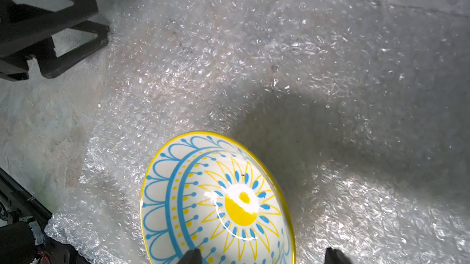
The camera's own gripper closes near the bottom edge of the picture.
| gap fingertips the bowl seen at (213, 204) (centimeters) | 8.6 |
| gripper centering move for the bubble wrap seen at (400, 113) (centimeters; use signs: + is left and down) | -9.0, -3.6 |
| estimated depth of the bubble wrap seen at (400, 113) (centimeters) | 14.2 |
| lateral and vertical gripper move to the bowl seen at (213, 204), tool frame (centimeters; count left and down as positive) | 3.4, 3.5 |
